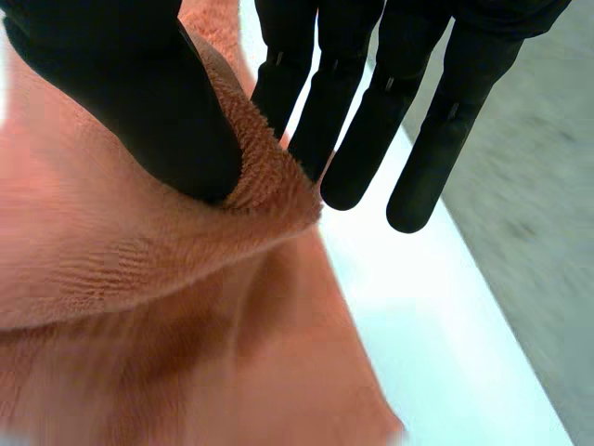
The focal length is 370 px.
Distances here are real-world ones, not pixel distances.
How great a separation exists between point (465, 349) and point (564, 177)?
256 mm

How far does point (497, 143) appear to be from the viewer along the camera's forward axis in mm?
502

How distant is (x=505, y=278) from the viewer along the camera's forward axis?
495 mm

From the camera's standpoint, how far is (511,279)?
1.605 ft

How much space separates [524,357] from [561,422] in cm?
8.1

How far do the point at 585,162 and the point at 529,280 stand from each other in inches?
6.26

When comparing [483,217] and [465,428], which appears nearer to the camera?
[465,428]

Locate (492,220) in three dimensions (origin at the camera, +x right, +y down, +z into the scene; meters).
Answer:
(0.278, 0.001, 0.508)

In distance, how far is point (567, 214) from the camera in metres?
0.45

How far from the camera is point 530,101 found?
0.47 meters

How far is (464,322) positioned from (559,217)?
0.19m

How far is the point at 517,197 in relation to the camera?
0.49m

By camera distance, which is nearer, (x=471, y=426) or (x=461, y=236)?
(x=471, y=426)

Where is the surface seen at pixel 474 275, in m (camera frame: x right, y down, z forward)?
(0.242, 0.074, 0.487)

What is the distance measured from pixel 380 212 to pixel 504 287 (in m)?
0.24

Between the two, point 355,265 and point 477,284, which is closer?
point 355,265

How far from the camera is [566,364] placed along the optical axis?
0.45 m

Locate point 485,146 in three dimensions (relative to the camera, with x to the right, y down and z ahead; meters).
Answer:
(0.272, -0.104, 0.515)

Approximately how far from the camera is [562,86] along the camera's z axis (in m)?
0.45

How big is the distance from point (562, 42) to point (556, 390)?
43.2 cm

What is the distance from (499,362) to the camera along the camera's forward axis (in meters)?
0.41
